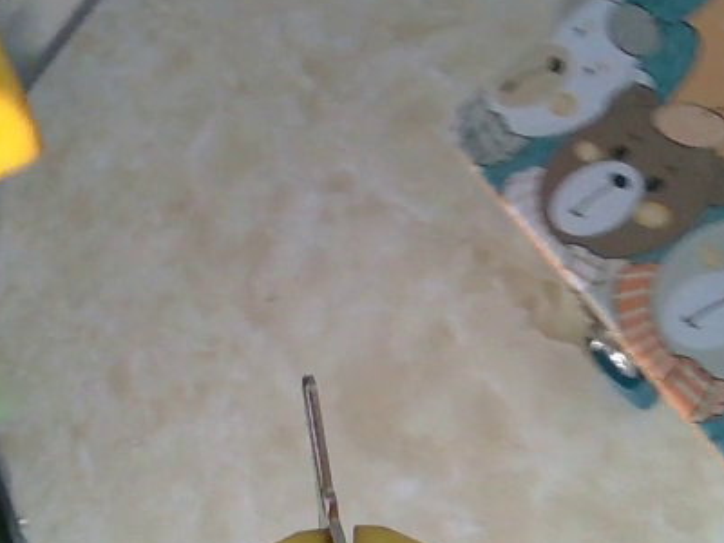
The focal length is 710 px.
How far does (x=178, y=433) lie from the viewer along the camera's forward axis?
357 millimetres

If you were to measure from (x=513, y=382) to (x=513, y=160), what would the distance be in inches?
3.64

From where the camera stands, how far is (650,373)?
183 millimetres

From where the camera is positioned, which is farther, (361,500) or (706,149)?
(361,500)

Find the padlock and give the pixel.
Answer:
(623, 366)

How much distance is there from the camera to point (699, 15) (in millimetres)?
219

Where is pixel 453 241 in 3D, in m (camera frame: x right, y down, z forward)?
(0.040, -0.013, 0.320)

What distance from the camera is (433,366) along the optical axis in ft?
0.982

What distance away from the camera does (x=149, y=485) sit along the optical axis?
1.158 feet

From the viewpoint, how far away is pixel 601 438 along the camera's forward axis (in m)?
0.253

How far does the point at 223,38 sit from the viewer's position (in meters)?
0.480

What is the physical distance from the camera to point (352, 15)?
0.420 meters

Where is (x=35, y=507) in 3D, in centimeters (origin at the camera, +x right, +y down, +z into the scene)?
(-18.5, 13.4, 38.9)

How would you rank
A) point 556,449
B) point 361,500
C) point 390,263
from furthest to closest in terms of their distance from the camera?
1. point 390,263
2. point 361,500
3. point 556,449

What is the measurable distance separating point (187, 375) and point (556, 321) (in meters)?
0.194

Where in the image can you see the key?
(321, 466)

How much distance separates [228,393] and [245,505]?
5.8 cm

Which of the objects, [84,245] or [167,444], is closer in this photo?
[167,444]

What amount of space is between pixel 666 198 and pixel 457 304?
0.120 m
